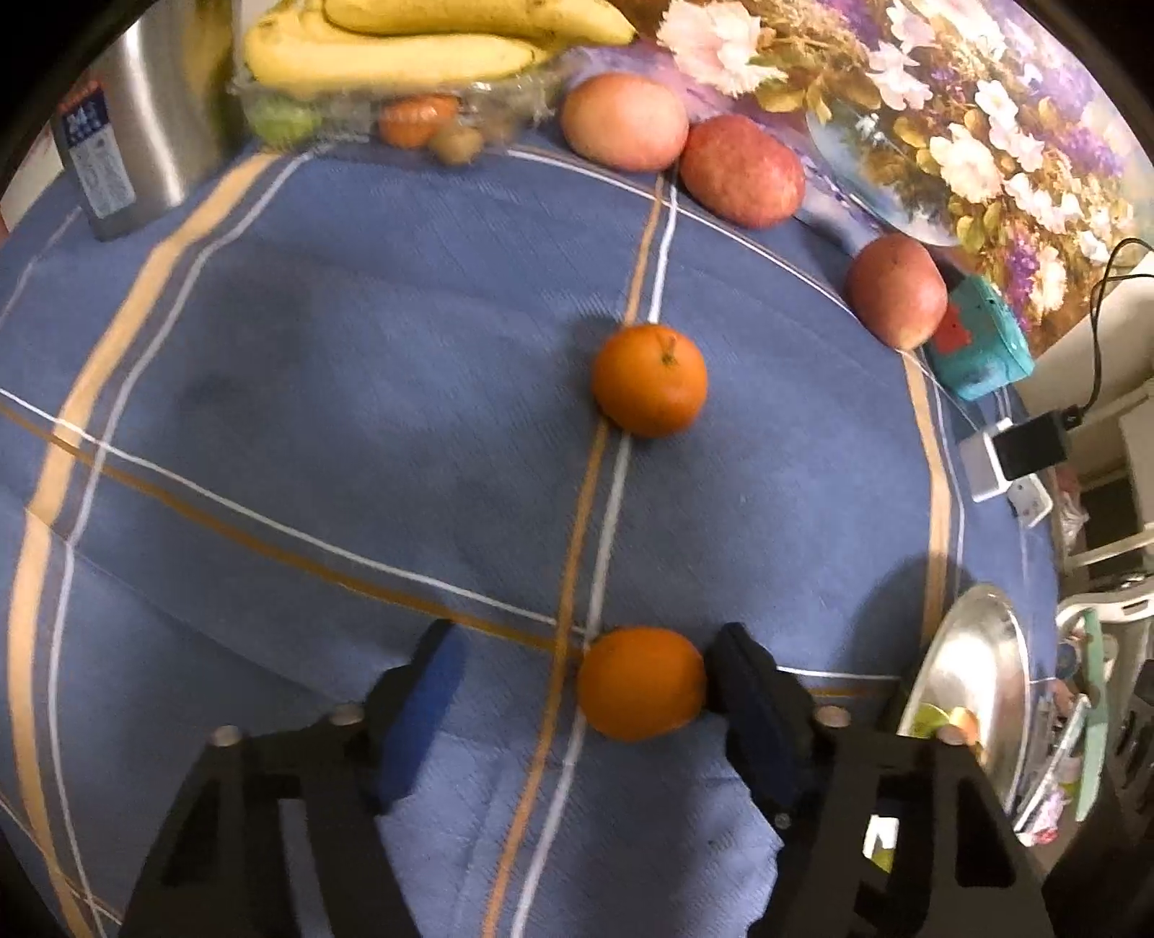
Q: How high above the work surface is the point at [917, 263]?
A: around 57 mm
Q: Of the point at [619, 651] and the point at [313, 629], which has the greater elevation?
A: the point at [619, 651]
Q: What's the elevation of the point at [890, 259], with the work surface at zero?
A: around 45 mm
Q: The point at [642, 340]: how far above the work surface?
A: around 26 mm
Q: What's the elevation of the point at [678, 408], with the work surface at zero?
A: around 21 mm
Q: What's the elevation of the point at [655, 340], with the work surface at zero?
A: around 28 mm
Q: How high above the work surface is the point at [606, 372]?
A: around 17 mm
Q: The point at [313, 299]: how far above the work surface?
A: around 0 mm
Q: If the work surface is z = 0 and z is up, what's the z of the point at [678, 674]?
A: around 28 mm
